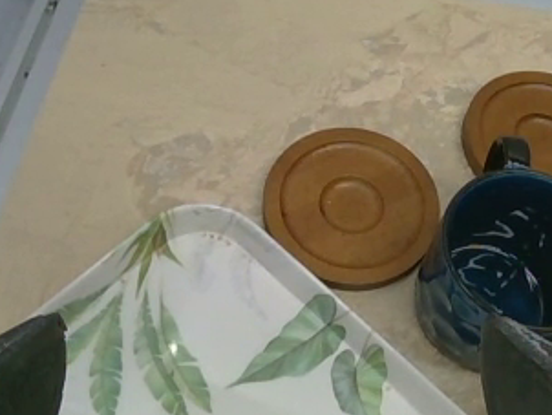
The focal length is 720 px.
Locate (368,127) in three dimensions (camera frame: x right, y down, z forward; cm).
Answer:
(6.2, -5.4, 47.8)

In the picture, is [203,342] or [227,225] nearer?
[203,342]

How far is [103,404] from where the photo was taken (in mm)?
381

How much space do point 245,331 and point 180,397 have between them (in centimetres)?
5.1

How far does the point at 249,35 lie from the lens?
51.1 centimetres

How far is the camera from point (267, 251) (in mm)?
421

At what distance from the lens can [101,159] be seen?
45.9cm

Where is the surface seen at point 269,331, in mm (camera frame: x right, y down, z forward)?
(-3, 70, 403)

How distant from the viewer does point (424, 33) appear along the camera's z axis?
51.9cm

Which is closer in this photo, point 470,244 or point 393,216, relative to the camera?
point 470,244

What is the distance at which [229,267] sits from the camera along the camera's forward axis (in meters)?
0.42

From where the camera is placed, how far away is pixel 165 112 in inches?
18.82

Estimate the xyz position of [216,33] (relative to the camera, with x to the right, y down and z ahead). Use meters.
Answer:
(-0.042, -0.123, 0.511)

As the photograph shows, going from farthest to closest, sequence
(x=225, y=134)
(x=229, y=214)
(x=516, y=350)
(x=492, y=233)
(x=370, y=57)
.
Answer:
(x=370, y=57) → (x=225, y=134) → (x=229, y=214) → (x=492, y=233) → (x=516, y=350)

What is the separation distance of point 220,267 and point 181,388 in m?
0.07

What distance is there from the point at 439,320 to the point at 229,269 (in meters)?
0.12

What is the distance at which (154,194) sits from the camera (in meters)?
0.45

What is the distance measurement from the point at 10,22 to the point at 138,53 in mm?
112

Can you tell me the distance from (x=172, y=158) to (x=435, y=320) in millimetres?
195

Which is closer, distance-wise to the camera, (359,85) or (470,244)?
(470,244)

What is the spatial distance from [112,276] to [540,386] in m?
0.33

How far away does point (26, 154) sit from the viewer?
459mm

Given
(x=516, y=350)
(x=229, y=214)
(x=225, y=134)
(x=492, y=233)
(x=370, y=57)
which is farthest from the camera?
(x=370, y=57)
